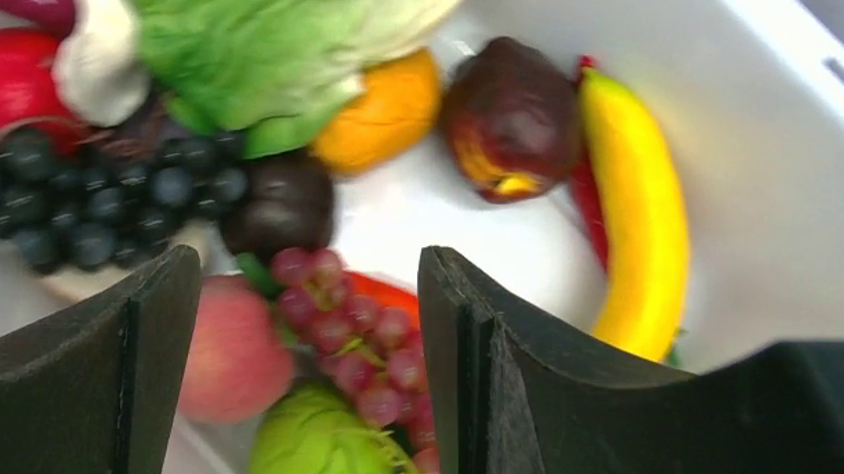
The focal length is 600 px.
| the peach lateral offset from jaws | Left: 4 centimeters. |
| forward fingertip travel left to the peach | 3 centimeters. |
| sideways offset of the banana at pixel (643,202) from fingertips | Right: 16 centimeters. |
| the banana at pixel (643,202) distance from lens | 29 centimeters. |
